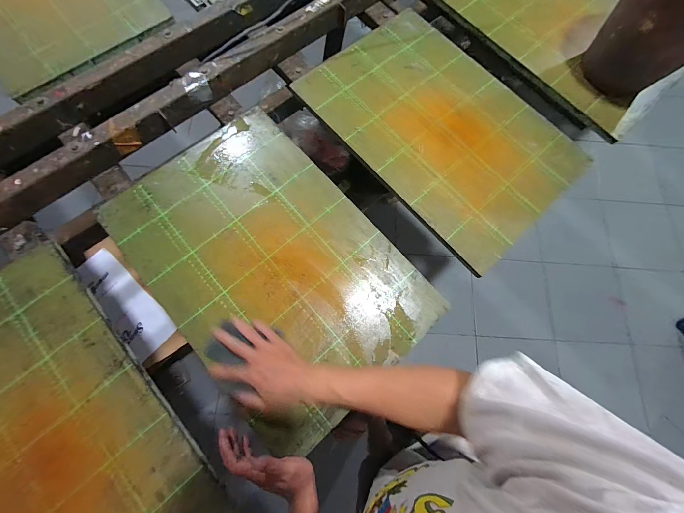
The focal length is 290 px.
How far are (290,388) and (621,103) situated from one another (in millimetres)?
968

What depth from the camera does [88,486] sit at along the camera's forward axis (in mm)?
443

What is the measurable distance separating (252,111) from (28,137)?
45.1cm

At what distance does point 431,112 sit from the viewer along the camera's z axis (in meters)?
0.69

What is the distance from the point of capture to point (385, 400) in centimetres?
39.6

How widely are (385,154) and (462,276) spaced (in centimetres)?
107.0

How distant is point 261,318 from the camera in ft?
1.73

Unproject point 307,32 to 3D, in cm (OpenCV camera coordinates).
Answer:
(-8.1, -52.3, 68.1)

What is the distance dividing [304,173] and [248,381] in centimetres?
40.1

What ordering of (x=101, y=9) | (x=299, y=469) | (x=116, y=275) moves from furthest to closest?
1. (x=116, y=275)
2. (x=101, y=9)
3. (x=299, y=469)

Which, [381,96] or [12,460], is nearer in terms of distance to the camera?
[12,460]

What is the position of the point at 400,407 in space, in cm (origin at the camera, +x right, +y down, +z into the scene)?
(7.7, 20.0, 38.6)

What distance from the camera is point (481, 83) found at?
2.279ft

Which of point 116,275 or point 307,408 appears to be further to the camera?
point 116,275

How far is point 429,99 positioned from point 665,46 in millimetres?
445

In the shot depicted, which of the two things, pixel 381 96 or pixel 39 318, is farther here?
pixel 381 96

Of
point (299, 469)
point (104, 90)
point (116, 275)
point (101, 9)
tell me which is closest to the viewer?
point (299, 469)

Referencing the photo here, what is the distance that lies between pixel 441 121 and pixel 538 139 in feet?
0.72

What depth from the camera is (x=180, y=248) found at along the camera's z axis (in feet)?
1.82

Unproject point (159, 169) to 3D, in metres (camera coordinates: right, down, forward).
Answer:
(-0.380, -0.181, 0.608)

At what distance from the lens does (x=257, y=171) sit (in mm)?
612

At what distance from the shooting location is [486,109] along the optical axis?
68.9 cm

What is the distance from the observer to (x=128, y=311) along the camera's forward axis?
3.595 feet
